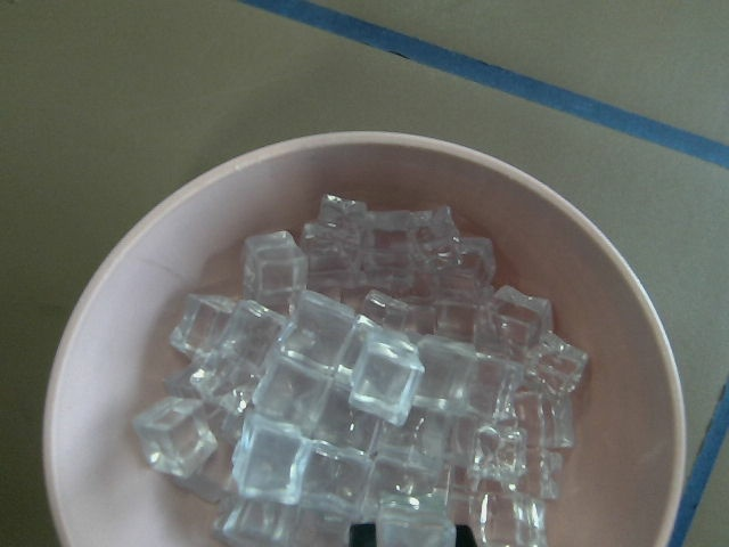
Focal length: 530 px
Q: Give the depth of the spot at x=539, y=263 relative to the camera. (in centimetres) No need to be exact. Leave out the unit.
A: 20
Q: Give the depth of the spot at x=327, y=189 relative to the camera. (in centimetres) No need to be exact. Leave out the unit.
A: 20
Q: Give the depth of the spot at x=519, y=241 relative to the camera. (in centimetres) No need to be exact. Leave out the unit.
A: 20
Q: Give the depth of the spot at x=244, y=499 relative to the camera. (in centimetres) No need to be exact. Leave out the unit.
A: 21
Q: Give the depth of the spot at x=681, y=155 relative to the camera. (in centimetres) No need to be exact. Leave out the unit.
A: 26
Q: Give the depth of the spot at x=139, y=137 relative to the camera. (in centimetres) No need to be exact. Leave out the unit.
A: 25
